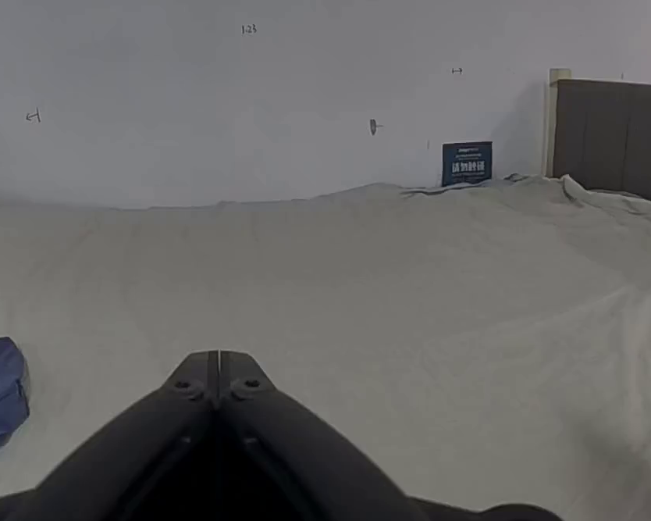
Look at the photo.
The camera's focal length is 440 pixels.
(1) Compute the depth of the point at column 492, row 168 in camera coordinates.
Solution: Approximately 52.5 inches
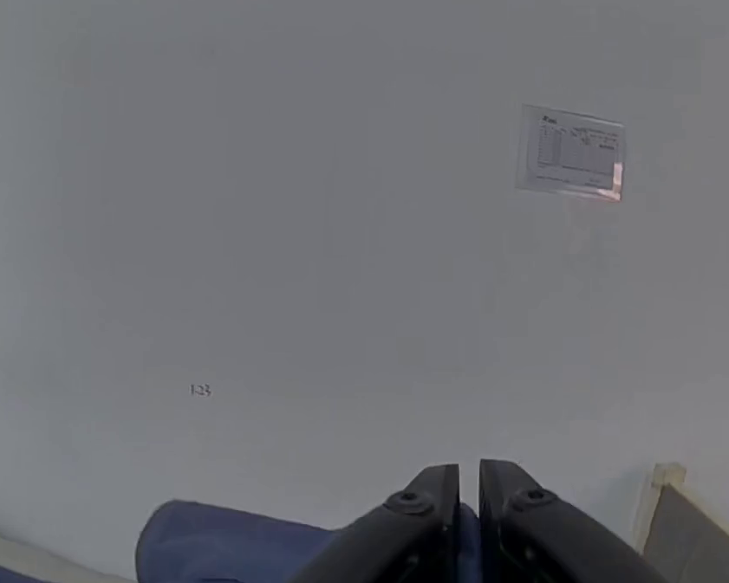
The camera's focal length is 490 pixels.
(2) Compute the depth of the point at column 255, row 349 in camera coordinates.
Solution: Approximately 36.3 inches
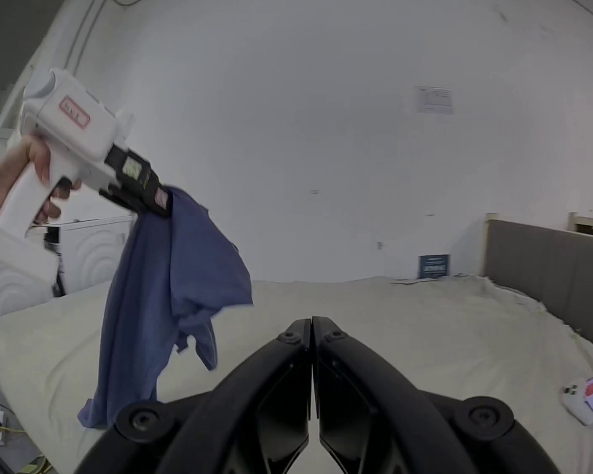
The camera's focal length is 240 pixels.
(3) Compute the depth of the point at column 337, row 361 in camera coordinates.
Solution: Approximately 3.0 inches
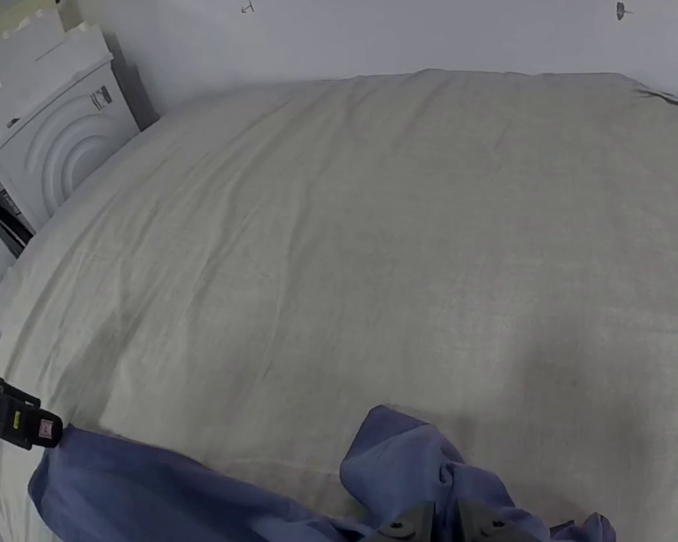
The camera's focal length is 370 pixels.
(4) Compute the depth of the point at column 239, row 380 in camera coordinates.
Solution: Approximately 12.3 inches
